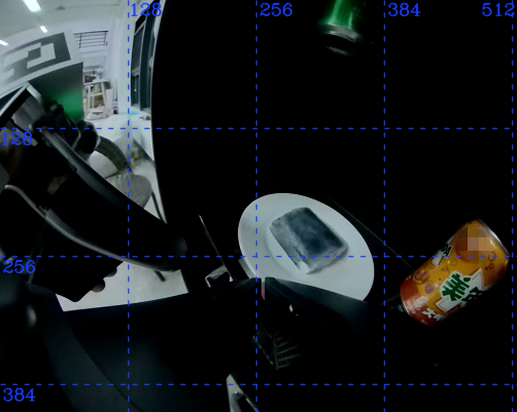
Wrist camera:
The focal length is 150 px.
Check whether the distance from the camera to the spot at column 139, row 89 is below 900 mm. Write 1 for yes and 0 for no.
0
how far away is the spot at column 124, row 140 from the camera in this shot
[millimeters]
1188
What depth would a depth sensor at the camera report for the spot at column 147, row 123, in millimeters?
1473
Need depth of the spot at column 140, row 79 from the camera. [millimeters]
1766
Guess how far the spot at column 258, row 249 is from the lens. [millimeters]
139
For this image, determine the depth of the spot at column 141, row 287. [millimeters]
611
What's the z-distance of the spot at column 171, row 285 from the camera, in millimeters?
665
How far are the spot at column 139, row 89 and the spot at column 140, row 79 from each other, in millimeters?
174
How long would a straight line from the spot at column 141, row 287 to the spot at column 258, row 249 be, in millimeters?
821
